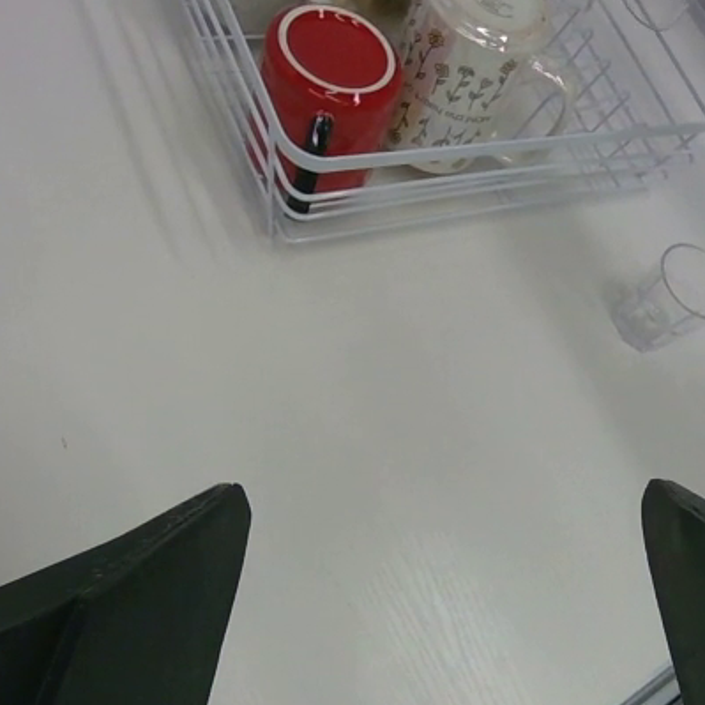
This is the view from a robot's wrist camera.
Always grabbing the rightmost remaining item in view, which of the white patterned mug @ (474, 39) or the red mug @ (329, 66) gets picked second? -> The red mug.
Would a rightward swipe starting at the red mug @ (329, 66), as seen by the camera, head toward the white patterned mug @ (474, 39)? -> Yes.
